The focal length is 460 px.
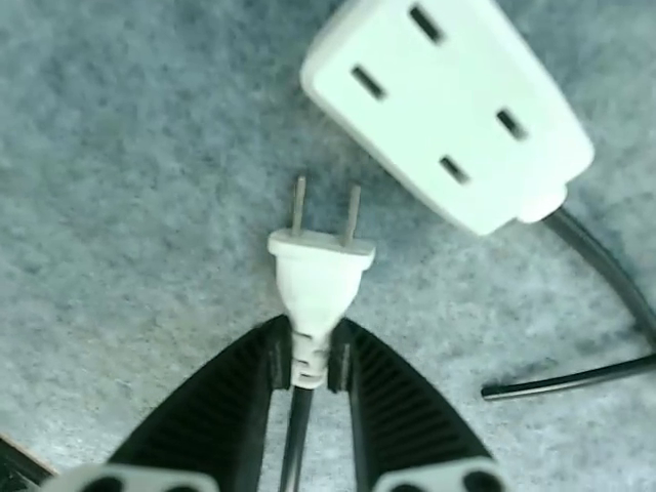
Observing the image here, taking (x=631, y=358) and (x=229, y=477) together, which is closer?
(x=229, y=477)

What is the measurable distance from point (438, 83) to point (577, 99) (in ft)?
0.117

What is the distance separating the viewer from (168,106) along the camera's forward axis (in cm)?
9.9

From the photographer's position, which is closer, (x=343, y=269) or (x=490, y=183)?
(x=490, y=183)

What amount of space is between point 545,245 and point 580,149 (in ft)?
0.118

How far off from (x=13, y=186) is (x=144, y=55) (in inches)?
1.98

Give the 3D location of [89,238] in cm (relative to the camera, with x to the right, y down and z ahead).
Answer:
(-6.5, -0.2, 12.1)

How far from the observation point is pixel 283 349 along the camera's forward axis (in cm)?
11.3

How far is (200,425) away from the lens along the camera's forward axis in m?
0.086

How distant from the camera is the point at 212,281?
126mm

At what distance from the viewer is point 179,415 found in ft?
0.288

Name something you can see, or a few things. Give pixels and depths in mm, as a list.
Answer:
- socket (440, 104): 75 mm
- plug (314, 277): 108 mm

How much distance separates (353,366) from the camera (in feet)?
0.347

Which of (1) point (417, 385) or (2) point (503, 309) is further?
(2) point (503, 309)

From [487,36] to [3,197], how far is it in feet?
0.383

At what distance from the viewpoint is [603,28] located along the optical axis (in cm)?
8.3

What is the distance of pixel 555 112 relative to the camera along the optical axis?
0.246 ft

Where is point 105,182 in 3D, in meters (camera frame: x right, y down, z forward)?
(-0.056, -0.015, 0.111)
